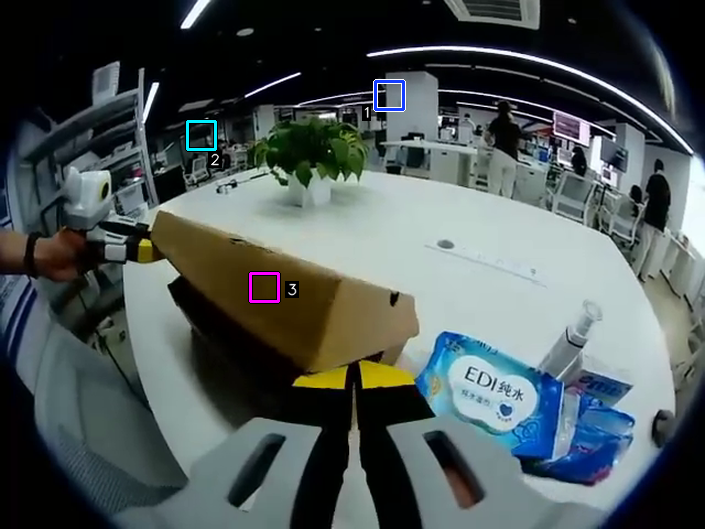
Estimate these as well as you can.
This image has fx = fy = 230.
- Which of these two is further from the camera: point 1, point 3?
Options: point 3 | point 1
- point 1
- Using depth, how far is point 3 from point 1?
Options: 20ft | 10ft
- 20ft
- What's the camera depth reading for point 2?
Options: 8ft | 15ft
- 15ft
